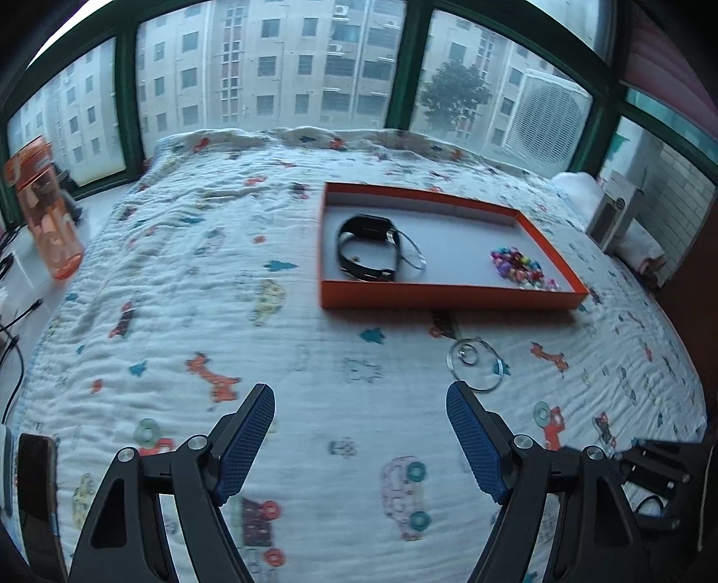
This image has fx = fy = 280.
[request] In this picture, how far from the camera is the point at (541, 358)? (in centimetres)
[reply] approximately 21.4 centimetres
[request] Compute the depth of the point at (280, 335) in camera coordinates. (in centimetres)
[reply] approximately 20.0 centimetres
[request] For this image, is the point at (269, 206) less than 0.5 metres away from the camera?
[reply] yes
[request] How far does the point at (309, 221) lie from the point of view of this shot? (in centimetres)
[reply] approximately 30.6 centimetres
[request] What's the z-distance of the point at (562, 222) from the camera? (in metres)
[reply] approximately 0.457 metres
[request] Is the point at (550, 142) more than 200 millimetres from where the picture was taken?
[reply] yes
